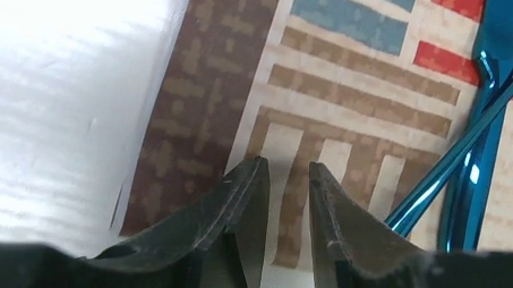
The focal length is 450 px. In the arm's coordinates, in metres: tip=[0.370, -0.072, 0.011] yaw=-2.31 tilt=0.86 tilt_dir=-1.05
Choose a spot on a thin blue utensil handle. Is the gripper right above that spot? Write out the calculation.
Thin blue utensil handle: pixel (402, 219)
Spot straight below the gripper: (263, 171)
Offset right in the image ≈ 0.054 m
Offset up in the image ≈ -0.020 m
Image right, in the arm's axes = (cos(yaw), sin(yaw)) = (cos(-2.31), sin(-2.31)) = (-0.674, -0.739)
Image up, in the arm's axes = (-sin(yaw), cos(yaw)) = (0.739, -0.674)
Move = offset right × image right + offset up × image up = 0.054 × (-0.674, -0.739) + (-0.020) × (0.739, -0.674) = (-0.051, -0.026) m
Target = tip + move = (0.370, -0.072) + (-0.051, -0.026) = (0.319, -0.098) m
Distance to move = √((-0.051)² + (-0.026)²) = 0.057 m
Lined up (within 0.02 m)? 0.057 ≥ 0.02, so no
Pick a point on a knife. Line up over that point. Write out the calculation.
Knife: pixel (496, 43)
Spot straight below the gripper: (263, 171)
Offset right in the image ≈ 0.097 m
Offset up in the image ≈ 0.048 m
Image right, in the arm's axes = (cos(yaw), sin(yaw)) = (cos(-2.31), sin(-2.31)) = (-0.674, -0.739)
Image up, in the arm's axes = (-sin(yaw), cos(yaw)) = (0.739, -0.674)
Move = offset right × image right + offset up × image up = 0.097 × (-0.674, -0.739) + 0.048 × (0.739, -0.674) = (-0.030, -0.104) m
Target = tip + move = (0.370, -0.072) + (-0.030, -0.104) = (0.340, -0.176) m
Distance to move = √((-0.030)² + (-0.104)²) = 0.108 m
Already lined up (within 0.02 m)? 0.108 ≥ 0.02, so no
